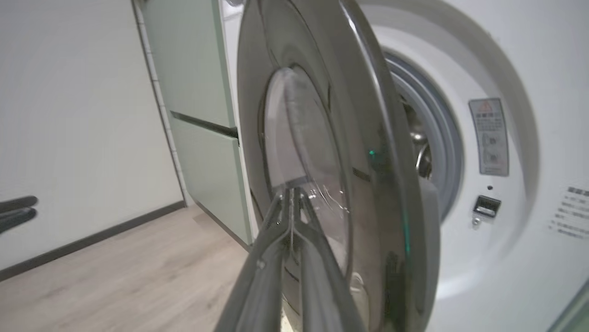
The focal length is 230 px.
Q: Roughly how long would you say the warning label @ x=485, y=109 is? Answer in inches. Digits only.
A: 3.1
Q: Please report the distance between the lens and the washing machine. Answer in inches. Digits only.
A: 8.3
Q: Checking: how far is the warning label @ x=485, y=109 from my camera right now? Answer in inches. Digits only.
A: 8.4
